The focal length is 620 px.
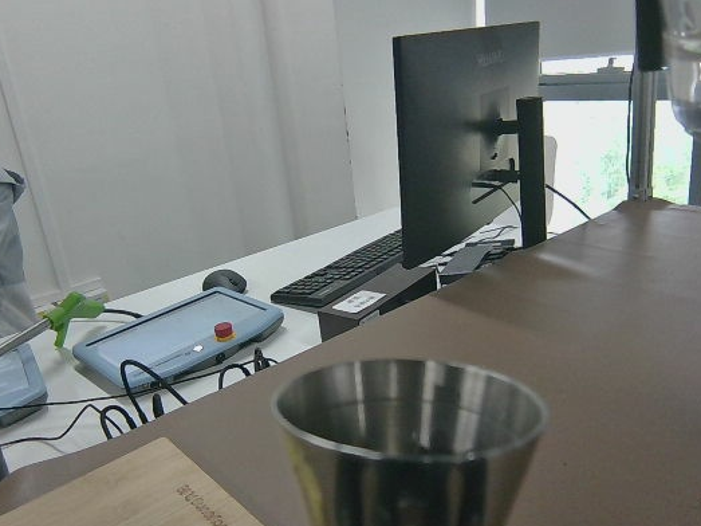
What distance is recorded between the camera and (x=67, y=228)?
241.8 cm

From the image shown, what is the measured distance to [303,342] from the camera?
3.290 ft

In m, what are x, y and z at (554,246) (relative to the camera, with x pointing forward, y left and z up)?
(1.019, -0.331, 0.027)

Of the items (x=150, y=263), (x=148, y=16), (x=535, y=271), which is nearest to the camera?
(x=535, y=271)

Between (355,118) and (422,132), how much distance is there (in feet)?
5.063

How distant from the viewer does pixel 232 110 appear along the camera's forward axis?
2713mm

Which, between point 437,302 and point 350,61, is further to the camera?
point 350,61

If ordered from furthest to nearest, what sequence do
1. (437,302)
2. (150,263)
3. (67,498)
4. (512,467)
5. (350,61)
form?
(150,263)
(350,61)
(437,302)
(67,498)
(512,467)

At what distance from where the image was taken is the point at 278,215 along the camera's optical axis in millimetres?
2702

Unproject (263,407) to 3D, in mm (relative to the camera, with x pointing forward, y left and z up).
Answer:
(644, 91, -150)

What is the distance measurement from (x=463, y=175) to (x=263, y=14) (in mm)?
1784

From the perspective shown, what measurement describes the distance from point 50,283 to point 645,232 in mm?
2155

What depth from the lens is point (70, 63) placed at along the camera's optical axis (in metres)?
2.327

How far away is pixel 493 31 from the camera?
1015 millimetres

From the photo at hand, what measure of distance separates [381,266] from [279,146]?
5.037ft

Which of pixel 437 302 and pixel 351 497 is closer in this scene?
pixel 351 497

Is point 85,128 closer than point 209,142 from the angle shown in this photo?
Yes

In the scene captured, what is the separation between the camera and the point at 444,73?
899 millimetres

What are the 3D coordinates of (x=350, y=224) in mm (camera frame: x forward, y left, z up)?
(1645, 0, 100)

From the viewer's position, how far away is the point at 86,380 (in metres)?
0.964

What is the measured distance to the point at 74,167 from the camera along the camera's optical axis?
2.396 meters

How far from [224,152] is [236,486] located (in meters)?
2.432

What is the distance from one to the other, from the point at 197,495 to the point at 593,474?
12.54 inches
